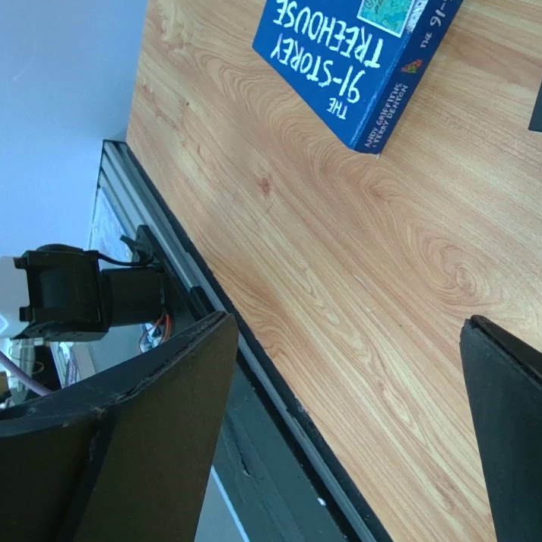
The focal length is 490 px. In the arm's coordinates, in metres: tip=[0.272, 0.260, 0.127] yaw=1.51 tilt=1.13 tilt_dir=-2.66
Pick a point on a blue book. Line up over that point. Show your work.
Blue book: at (356, 53)
Spot straight below the gripper: (530, 304)
Offset right in the image ≈ -0.084 m
Offset up in the image ≈ 0.136 m
Image right, in the arm's axes = (cos(yaw), sin(yaw)) = (cos(1.51), sin(1.51)) = (0.061, 0.998)
Image up, in the arm's axes = (-sin(yaw), cos(yaw)) = (-0.998, 0.061)
Move = offset right · image right + offset up · image up = -0.084 · (0.061, 0.998) + 0.136 · (-0.998, 0.061) = (-0.141, -0.076) m
New position = tip + move = (0.272, 0.260) + (-0.141, -0.076) = (0.131, 0.184) m
Length of the move = √((-0.141)² + (-0.076)²) = 0.160 m
Lined up before moving (within 0.02 m)? 0.160 ≥ 0.02, so no
